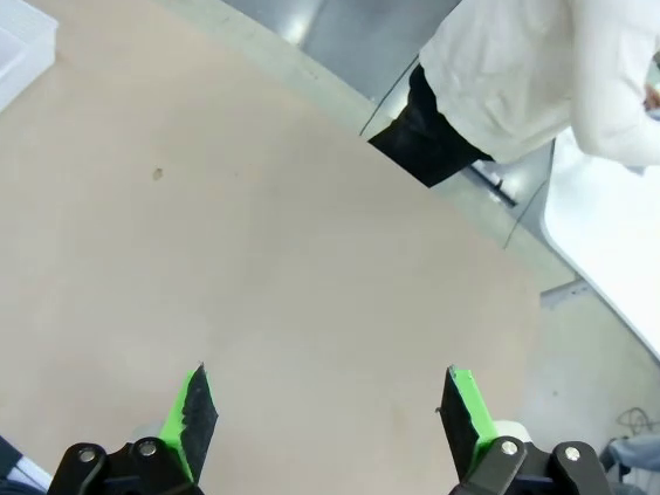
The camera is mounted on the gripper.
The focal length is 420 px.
the white side table at <612, 239> depth (from camera): 86.8 cm.
depth of the surface at <282, 482>: 41.5 cm.
distance from camera to the surface at <639, 122>: 46.7 cm.
